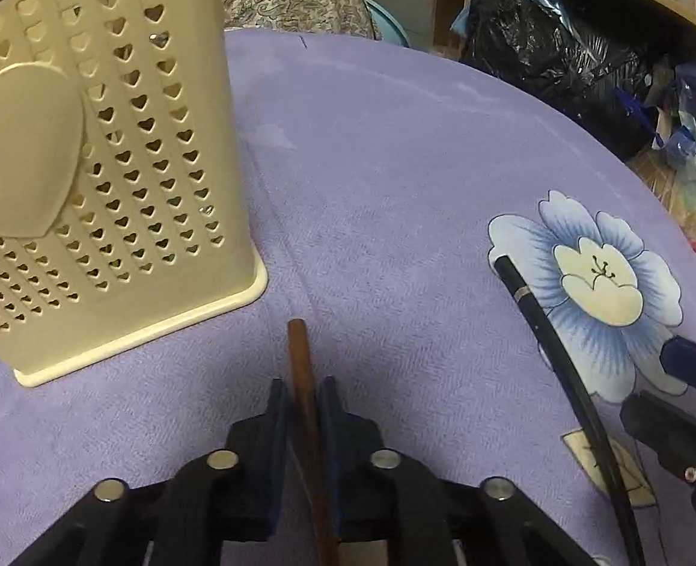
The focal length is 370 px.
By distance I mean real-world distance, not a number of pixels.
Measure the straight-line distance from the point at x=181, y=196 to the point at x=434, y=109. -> 22.5 centimeters.
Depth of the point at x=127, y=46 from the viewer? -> 5.9 centimeters.
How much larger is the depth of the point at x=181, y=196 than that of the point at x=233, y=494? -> 3.3 centimeters.
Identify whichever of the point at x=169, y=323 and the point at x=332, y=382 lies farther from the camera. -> The point at x=169, y=323.
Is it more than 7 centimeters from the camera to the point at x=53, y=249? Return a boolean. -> True
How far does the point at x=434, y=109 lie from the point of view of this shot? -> 25.8 centimeters.
